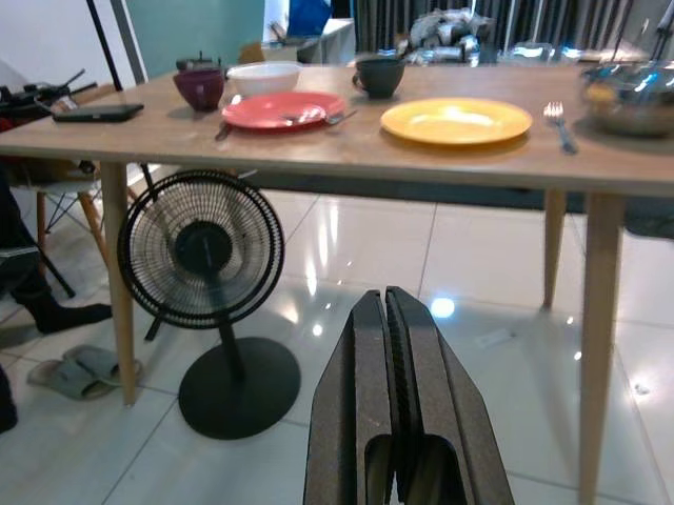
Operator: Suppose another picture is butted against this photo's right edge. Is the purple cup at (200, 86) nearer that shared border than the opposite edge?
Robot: no
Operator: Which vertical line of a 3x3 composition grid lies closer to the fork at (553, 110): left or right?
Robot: right
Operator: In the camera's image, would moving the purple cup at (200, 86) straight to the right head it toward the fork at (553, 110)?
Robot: yes
